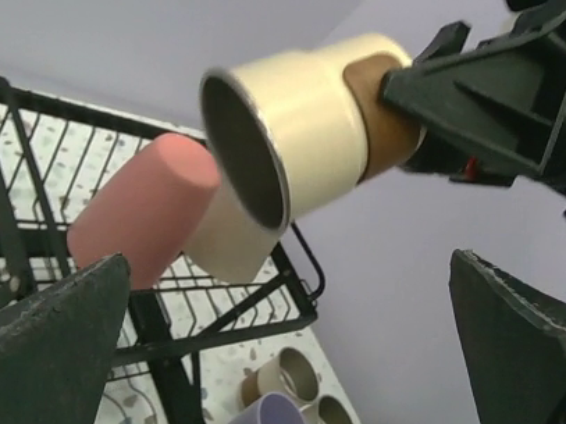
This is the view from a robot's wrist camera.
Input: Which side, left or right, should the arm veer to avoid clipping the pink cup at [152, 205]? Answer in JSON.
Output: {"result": "right"}
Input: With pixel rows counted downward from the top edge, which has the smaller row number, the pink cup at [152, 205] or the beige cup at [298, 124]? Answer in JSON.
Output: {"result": "the beige cup"}
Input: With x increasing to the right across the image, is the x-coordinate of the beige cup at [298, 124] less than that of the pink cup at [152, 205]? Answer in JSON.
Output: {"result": "no"}
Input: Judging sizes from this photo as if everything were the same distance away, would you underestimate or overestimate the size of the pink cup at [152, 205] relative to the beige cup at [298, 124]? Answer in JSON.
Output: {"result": "underestimate"}
